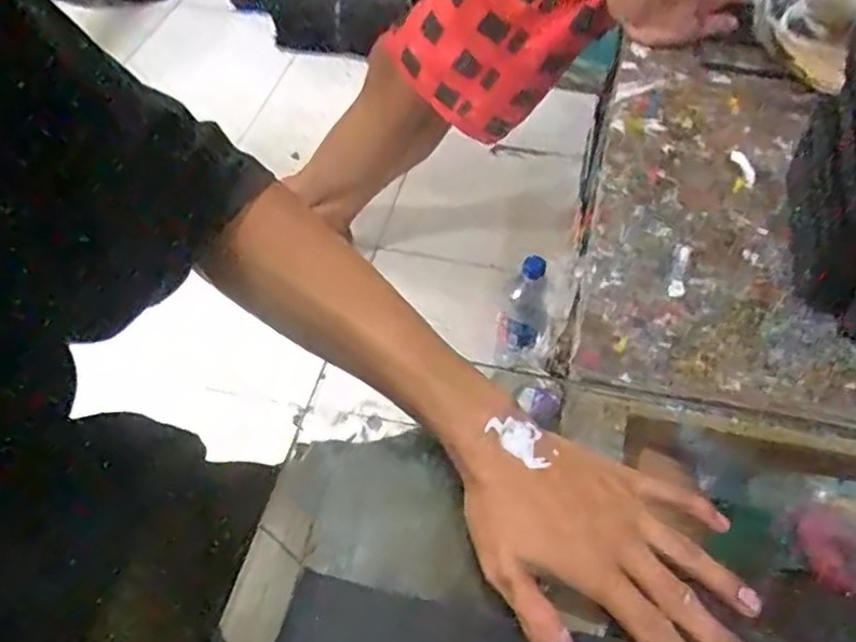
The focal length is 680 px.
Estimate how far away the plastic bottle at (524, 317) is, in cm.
104.2
